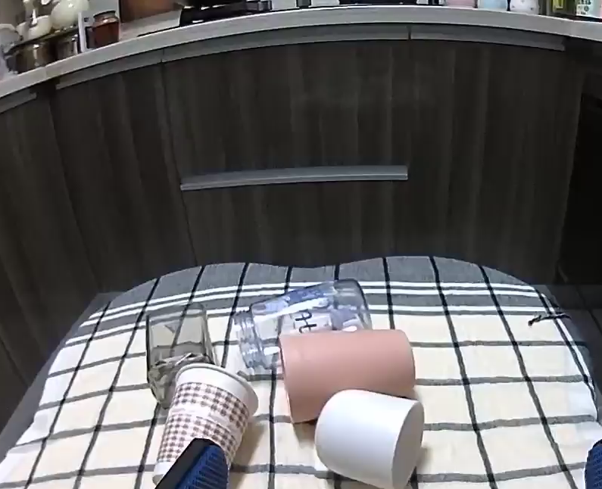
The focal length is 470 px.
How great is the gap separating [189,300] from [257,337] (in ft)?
0.633

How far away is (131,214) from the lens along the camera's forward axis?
1.277m

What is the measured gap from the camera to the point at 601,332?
0.801m

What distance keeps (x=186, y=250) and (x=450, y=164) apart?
746 millimetres

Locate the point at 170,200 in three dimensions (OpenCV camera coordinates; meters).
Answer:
(-0.358, -0.126, 1.238)

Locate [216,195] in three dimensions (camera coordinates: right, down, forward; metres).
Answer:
(-0.225, -0.130, 1.210)

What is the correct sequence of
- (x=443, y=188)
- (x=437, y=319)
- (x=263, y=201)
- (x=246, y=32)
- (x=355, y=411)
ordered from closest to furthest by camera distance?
(x=355, y=411)
(x=437, y=319)
(x=246, y=32)
(x=443, y=188)
(x=263, y=201)

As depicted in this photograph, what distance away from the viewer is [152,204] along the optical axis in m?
1.254

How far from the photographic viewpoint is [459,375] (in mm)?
397

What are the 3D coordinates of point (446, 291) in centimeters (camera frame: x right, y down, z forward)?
(16.9, 5.3, 52.1)

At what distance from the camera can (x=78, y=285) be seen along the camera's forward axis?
132.1 cm

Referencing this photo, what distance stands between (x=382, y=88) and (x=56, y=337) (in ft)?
3.579

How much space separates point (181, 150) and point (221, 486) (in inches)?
45.03

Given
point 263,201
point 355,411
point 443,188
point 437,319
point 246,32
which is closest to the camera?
point 355,411

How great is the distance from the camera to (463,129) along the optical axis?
102.3 cm

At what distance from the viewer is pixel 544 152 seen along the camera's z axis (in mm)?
999

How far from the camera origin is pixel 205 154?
116.4 centimetres

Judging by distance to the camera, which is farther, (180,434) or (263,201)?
(263,201)

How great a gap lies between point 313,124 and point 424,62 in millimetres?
294

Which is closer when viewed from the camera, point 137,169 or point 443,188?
point 443,188

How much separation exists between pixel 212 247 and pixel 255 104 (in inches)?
16.22

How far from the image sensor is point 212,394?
334 mm

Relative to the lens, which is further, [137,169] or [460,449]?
[137,169]
